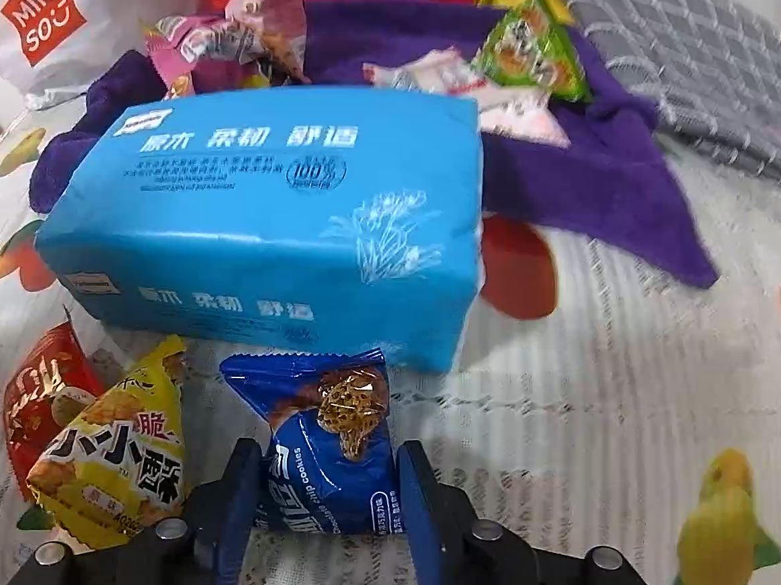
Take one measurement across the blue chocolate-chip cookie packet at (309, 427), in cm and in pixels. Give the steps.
Physical span ≈ 5.4 cm
Opposite edges: (301, 353), (321, 531)
Apparent span = √((321 - 301)² + (531 - 353)²) = 179 px
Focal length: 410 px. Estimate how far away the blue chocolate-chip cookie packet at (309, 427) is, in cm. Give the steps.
Depth = focal length × physical span / apparent span = 410 × 5.4 / 179 = 12.4 cm
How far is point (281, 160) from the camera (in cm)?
11.1
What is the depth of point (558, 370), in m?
0.14
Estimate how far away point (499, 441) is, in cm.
12.6
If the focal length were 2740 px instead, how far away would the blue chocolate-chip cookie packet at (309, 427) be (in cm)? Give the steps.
Depth = focal length × physical span / apparent span = 2740 × 5.4 / 179 = 82.7 cm
